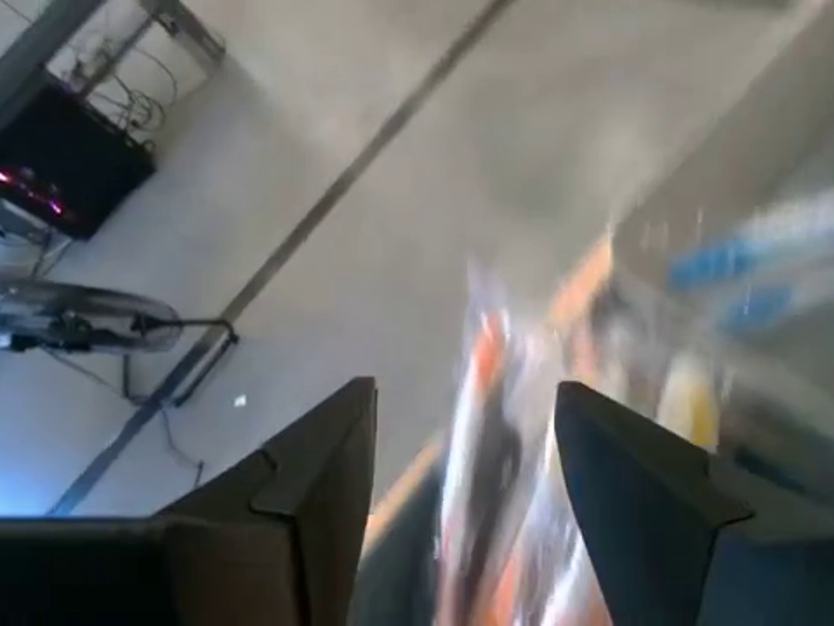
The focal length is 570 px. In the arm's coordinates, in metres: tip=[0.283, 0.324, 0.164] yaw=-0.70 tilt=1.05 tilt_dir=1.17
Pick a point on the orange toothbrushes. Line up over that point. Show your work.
Orange toothbrushes: at (489, 456)
Spot straight below the gripper: (551, 494)
Gap right in the picture ≈ -0.020 m
Gap up in the picture ≈ 0.018 m
Picture right, in the arm's axes = (cos(yaw), sin(yaw)) = (cos(-0.70), sin(-0.70)) = (0.765, -0.644)
Picture up, in the arm's axes = (-sin(yaw), cos(yaw)) = (0.644, 0.765)
Move = gap right × picture right + gap up × picture up = -0.020 × (0.765, -0.644) + 0.018 × (0.644, 0.765) = (-0.004, 0.027) m
Target = tip + move = (0.283, 0.324) + (-0.004, 0.027) = (0.279, 0.351) m
Distance to move = √((-0.004)² + 0.027²) = 0.027 m
Lined up before moving (within 0.02 m)? 0.027 ≥ 0.02, so no
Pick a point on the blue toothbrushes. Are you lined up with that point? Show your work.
Blue toothbrushes: at (833, 235)
Spot straight below the gripper: (551, 494)
Gap right in the picture ≈ 0.094 m
Gap up in the picture ≈ 0.074 m
Picture right, in the arm's axes = (cos(yaw), sin(yaw)) = (cos(-0.70), sin(-0.70)) = (0.765, -0.644)
Picture up, in the arm's axes = (-sin(yaw), cos(yaw)) = (0.644, 0.765)
Move = gap right × picture right + gap up × picture up = 0.094 × (0.765, -0.644) + 0.074 × (0.644, 0.765) = (0.120, -0.004) m
Target = tip + move = (0.283, 0.324) + (0.120, -0.004) = (0.403, 0.320) m
Distance to move = √(0.120² + (-0.004)²) = 0.120 m
Lined up (within 0.02 m)? 0.120 ≥ 0.02, so no
